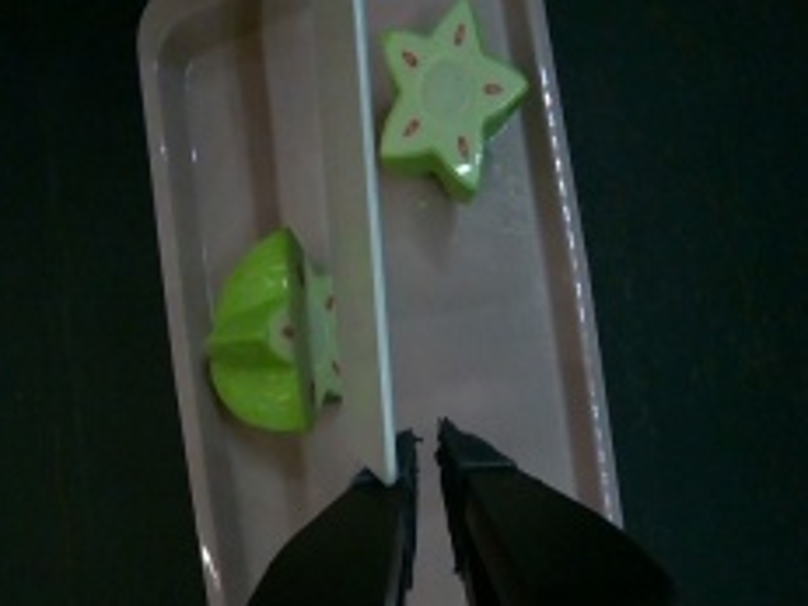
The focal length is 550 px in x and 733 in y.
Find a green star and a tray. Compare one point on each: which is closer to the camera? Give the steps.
Green star: at (452, 96), depth: about 17.4 cm
Tray: at (491, 320), depth: about 20.0 cm
Compare the depths: 17.4 < 20.0
Closer: green star
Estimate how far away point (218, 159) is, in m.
0.20
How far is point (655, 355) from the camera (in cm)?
20.0
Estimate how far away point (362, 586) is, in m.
0.08
